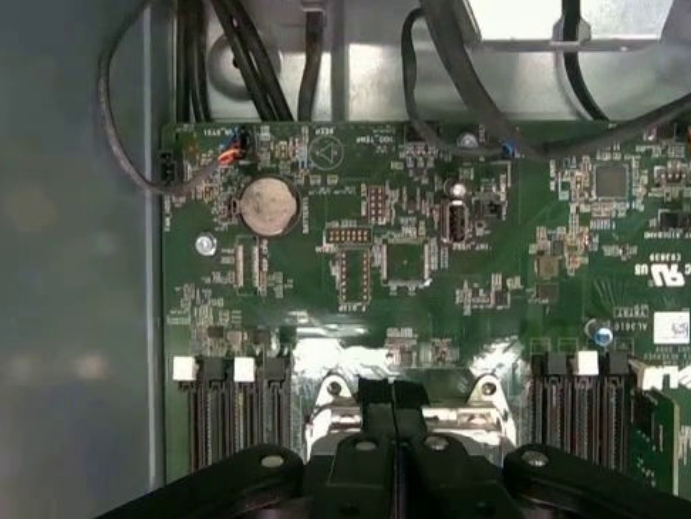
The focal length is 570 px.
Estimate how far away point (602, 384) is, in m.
0.20
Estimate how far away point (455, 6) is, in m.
0.13
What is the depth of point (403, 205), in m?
0.20
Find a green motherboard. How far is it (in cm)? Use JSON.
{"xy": [475, 250], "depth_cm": 20.5}
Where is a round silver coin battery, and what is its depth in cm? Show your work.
Position in the image: (266, 208)
Edge pixels: (248, 185), (289, 226)
Size in the image = sqrt((289 - 248)^2 + (226 - 185)^2) = 58 px
Actual size: about 2.1 cm
Distance = focal length * actual size / size in the image = 570 * 2.1 / 58 = 20.6 cm
